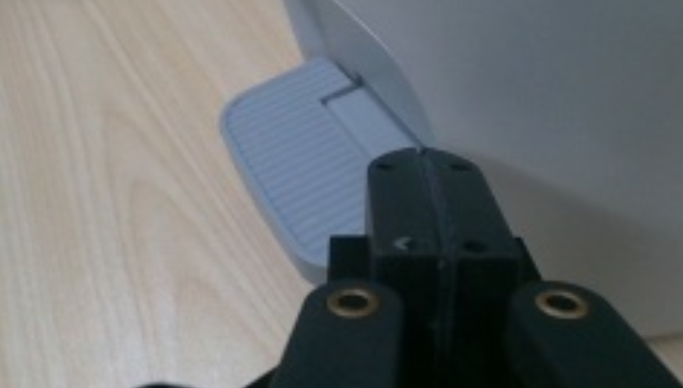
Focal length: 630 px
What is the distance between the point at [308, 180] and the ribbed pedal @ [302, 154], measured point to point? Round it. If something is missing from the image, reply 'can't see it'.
0.01m.
